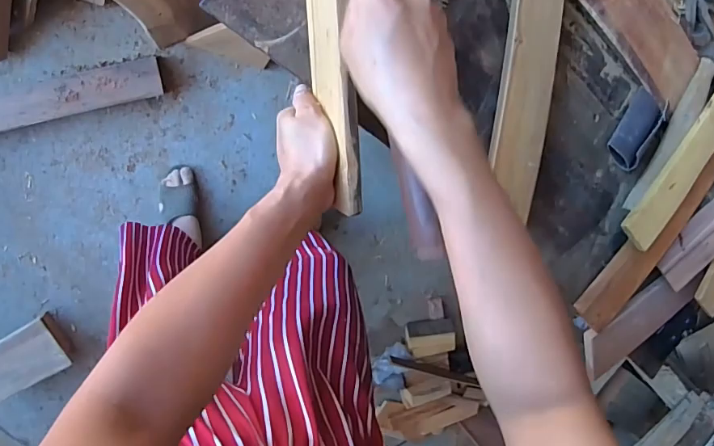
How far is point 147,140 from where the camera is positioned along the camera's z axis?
1.053m

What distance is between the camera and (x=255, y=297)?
0.334 meters

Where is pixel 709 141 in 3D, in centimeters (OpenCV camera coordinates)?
(46.9, -10.7, 53.3)

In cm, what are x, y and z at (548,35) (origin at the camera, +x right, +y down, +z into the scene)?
(19.9, -19.2, 46.1)

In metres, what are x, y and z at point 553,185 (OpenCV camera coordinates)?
(0.229, -0.043, 0.548)

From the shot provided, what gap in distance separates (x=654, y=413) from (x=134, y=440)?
2.257 m

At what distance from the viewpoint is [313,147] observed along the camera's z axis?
0.391 metres

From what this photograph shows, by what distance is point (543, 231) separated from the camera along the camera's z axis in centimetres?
56.1

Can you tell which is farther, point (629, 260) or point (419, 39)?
point (629, 260)

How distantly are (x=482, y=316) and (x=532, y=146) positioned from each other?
263 mm

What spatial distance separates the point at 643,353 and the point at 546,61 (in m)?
0.513

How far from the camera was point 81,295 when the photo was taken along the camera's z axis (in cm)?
109.0

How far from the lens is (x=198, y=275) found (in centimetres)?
30.9

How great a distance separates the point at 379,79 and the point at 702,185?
0.575m

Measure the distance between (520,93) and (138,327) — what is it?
41.0cm

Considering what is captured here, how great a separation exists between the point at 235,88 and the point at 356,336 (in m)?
0.692

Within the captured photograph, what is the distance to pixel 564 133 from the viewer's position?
1.754 feet

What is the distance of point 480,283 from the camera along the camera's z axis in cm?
30.1

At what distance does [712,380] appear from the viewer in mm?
1660
